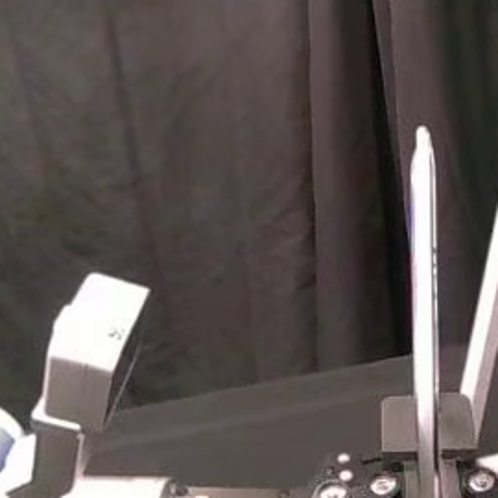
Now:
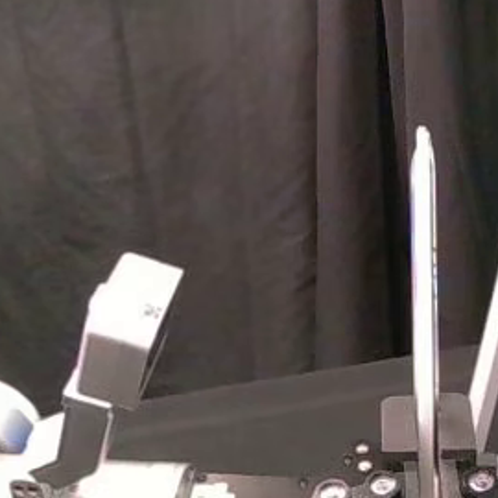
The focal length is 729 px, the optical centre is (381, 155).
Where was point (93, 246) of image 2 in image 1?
[93, 251]
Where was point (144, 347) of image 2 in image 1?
[108, 370]
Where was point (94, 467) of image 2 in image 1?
[70, 486]
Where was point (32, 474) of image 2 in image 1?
[9, 495]
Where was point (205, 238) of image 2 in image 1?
[204, 241]
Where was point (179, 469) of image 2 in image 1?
[160, 483]
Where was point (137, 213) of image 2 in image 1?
[136, 217]
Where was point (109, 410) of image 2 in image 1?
[79, 431]
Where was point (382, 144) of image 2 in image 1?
[377, 142]
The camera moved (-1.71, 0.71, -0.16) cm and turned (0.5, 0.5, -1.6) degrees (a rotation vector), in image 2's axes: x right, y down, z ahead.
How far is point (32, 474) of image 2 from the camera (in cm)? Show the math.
Same point in image 1: (9, 495)
Lens distortion: too large to triangulate
Estimated depth ≈ 29.8 cm
